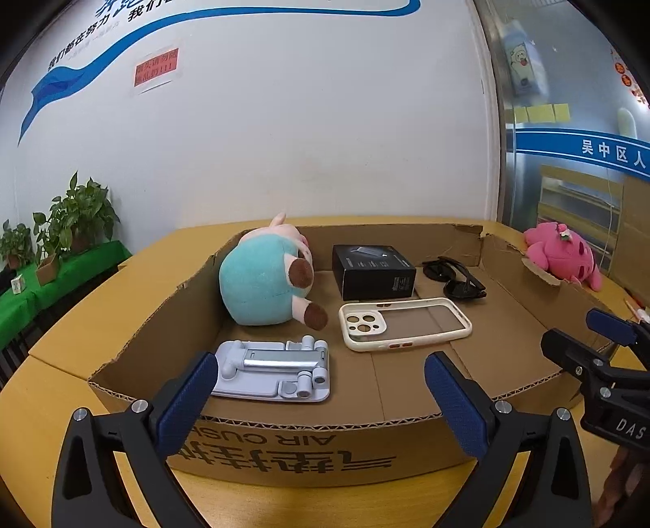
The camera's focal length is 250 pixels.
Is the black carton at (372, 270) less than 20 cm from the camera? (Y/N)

N.

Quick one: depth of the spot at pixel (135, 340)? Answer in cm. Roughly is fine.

13 cm.

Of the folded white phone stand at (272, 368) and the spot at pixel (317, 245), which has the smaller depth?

The folded white phone stand at (272, 368).

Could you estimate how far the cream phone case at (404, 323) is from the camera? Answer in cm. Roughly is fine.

27 cm.

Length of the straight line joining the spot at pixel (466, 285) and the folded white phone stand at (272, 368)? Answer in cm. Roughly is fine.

28 cm.

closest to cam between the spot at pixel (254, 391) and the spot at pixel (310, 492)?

The spot at pixel (310, 492).

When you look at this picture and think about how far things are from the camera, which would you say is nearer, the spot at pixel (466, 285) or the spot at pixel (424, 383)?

The spot at pixel (424, 383).

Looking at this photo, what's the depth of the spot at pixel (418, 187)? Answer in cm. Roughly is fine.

84 cm.

